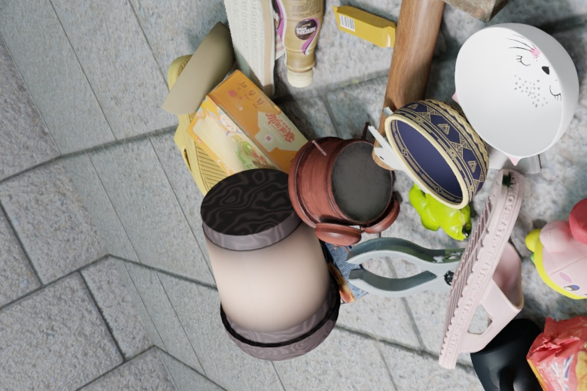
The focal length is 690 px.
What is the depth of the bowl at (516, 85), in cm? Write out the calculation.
Opposite edges: (515, 23), (515, 165)
Real span across the view ≈ 12.0 cm
Span in pixels = 165 - 23 = 142 px
Distance = focal length * real span / span in pixels = 690 * 12.0 / 142 = 58.3 cm
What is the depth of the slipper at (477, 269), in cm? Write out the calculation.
Opposite edges: (506, 169), (475, 352)
Real span across the view ≈ 18.9 cm
Span in pixels = sqrt((506 - 475)^2 + (352 - 169)^2) = 186 px
Distance = focal length * real span / span in pixels = 690 * 18.9 / 186 = 70.1 cm
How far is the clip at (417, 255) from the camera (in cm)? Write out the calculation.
Opposite edges: (346, 260), (452, 278)
Real span across the view ≈ 12.1 cm
Span in pixels = sqrt((452 - 346)^2 + (278 - 260)^2) = 108 px
Distance = focal length * real span / span in pixels = 690 * 12.1 / 108 = 77.3 cm
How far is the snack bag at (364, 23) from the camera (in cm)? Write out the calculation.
Opposite edges: (334, 14), (395, 37)
Real span across the view ≈ 7.0 cm
Span in pixels = sqrt((395 - 334)^2 + (37 - 14)^2) = 65 px
Distance = focal length * real span / span in pixels = 690 * 7.0 / 65 = 74.3 cm
